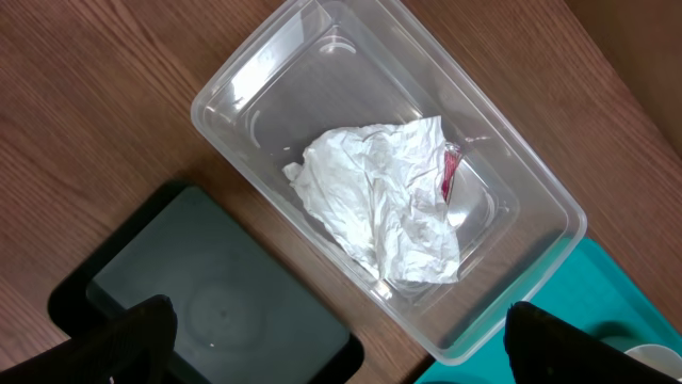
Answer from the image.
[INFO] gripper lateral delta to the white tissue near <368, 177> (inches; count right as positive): 1
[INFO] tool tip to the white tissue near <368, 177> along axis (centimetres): 24
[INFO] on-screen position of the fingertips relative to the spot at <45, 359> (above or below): above
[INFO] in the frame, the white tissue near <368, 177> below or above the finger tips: above
